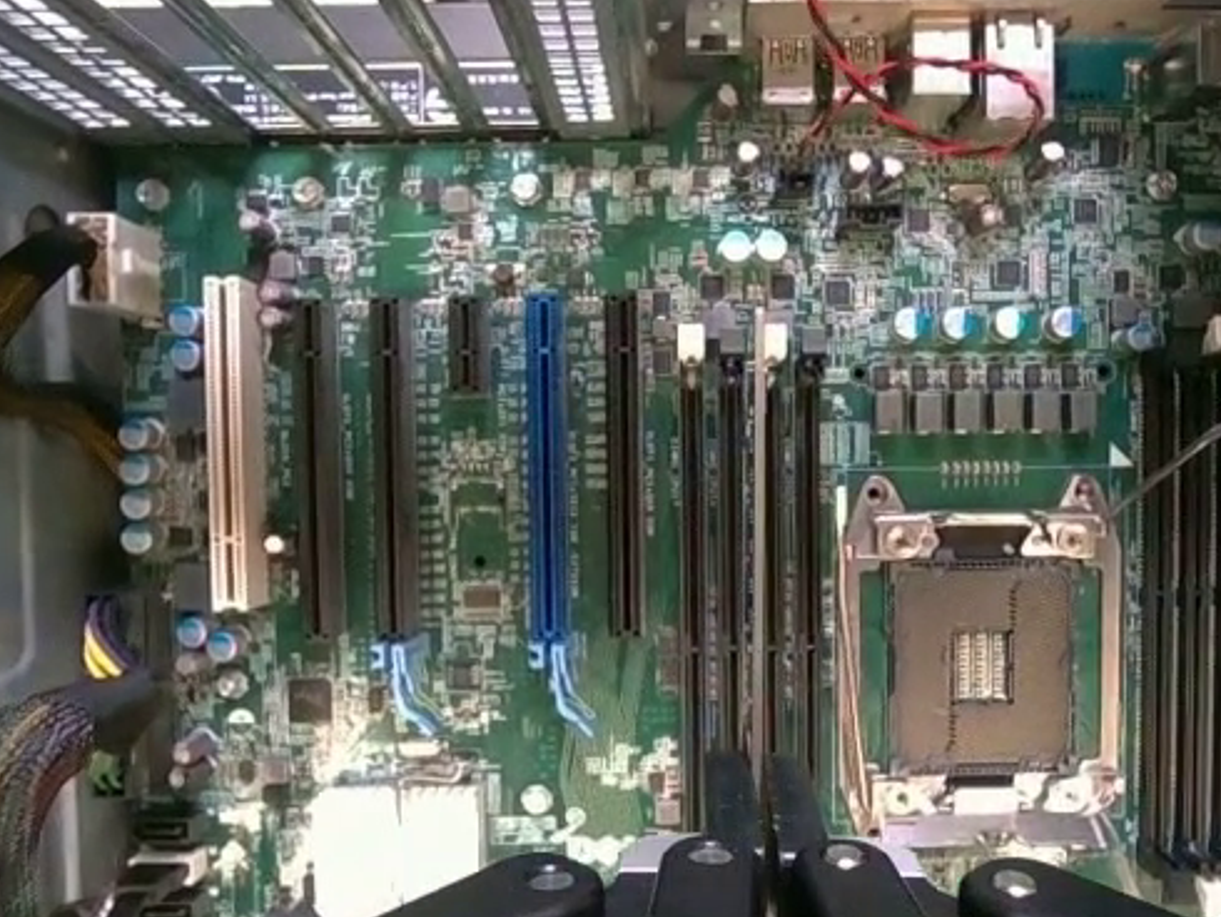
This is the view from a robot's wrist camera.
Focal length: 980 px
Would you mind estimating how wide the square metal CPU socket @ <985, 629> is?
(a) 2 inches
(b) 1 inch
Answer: a
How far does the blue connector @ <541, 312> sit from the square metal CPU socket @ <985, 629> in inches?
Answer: 6 inches.
